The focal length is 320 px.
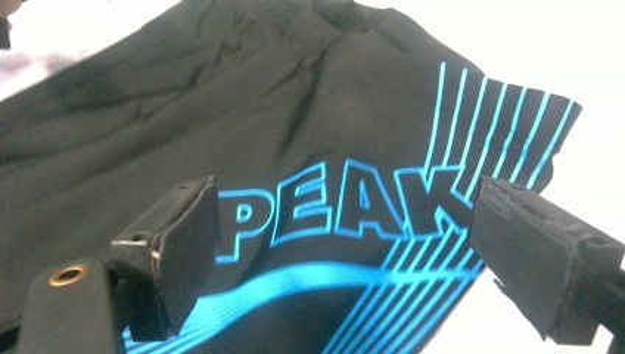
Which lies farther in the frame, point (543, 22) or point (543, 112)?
point (543, 22)

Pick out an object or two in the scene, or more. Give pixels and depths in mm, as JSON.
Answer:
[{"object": "blue lettering", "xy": [339, 205], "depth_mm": 155}]

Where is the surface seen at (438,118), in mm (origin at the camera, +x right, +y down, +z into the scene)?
(71, -32, 179)

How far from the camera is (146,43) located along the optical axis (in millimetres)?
294

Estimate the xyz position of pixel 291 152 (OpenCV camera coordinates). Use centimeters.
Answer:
(-1.2, -1.4, 18.3)

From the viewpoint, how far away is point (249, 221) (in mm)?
161

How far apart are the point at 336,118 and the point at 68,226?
0.167 meters

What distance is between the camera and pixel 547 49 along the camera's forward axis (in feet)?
0.699

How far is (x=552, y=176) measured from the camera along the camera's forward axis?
0.499 ft

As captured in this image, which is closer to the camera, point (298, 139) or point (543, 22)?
point (298, 139)

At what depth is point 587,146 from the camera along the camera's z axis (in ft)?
0.535

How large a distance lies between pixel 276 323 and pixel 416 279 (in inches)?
2.37

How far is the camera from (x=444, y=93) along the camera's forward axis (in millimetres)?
190

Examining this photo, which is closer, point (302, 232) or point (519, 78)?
point (302, 232)

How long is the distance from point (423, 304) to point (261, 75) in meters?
0.179

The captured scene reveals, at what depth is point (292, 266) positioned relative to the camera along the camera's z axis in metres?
0.141

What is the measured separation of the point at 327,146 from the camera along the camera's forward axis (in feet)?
0.593

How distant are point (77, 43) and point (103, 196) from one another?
0.228 m
